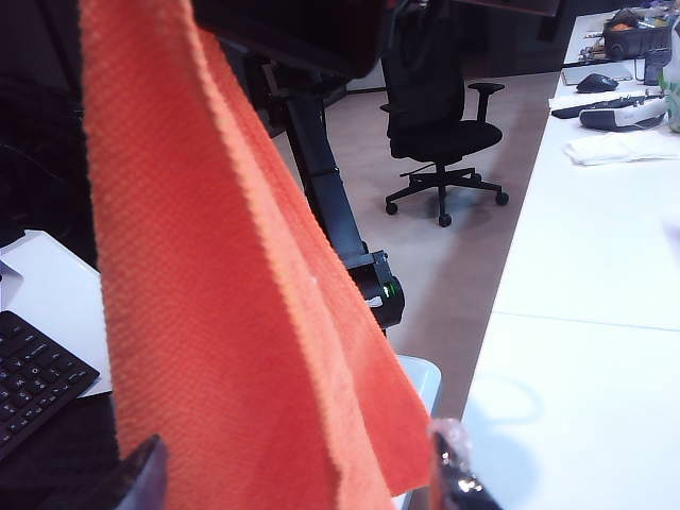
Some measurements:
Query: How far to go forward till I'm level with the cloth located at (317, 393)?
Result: 0.7 cm
